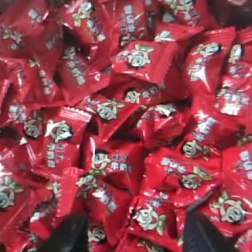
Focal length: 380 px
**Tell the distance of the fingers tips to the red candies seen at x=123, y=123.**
approx. 9.5 cm

